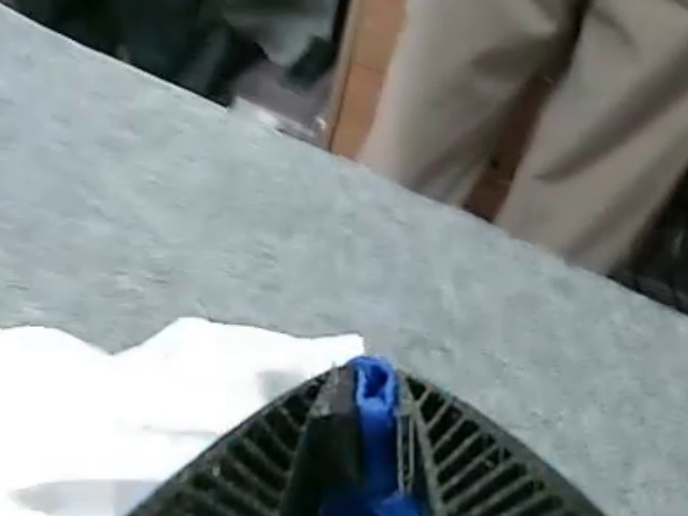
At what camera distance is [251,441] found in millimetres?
112

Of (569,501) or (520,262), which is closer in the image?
(569,501)

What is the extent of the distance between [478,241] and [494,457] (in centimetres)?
33.9

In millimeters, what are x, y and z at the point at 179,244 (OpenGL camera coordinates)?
(-83, 7, -413)

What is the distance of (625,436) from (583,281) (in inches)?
3.82

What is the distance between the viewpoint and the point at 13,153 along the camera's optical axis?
1.489 ft

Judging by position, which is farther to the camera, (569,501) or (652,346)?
(652,346)

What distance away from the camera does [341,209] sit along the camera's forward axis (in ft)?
1.459

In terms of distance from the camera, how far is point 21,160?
45.0cm

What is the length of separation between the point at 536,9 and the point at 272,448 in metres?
0.626

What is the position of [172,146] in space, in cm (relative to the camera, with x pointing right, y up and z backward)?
(-9.9, 6.5, -47.3)

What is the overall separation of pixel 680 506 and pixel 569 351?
87mm

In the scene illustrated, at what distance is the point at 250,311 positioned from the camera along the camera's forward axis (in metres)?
0.387

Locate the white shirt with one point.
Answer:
[2,462]

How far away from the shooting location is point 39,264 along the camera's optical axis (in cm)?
39.6

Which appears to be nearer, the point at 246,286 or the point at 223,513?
the point at 223,513

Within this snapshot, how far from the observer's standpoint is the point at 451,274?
16.39 inches

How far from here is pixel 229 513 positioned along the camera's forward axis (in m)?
0.096
